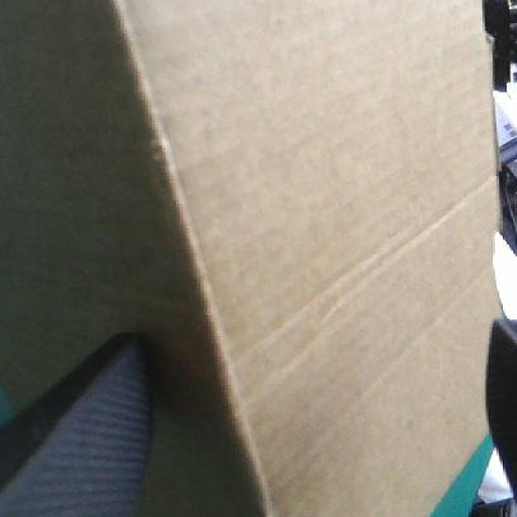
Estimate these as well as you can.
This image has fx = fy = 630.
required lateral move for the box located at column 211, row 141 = Left
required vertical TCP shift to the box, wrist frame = Up: 4 cm
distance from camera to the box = 11 cm
